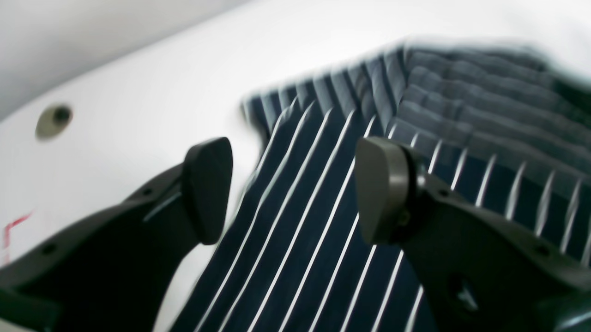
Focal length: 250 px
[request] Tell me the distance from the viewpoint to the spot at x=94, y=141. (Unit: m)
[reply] 0.379 m
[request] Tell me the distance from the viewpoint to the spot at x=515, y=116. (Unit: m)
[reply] 0.280 m
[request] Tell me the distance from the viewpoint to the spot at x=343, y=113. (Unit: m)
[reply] 0.323 m
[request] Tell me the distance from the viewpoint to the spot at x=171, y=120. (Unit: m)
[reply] 0.370 m
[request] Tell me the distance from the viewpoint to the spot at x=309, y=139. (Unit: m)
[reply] 0.316 m
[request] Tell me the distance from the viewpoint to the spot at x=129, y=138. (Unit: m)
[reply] 0.370 m
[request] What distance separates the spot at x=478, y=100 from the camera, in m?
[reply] 0.297 m
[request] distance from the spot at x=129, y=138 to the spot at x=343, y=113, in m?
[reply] 0.314 m
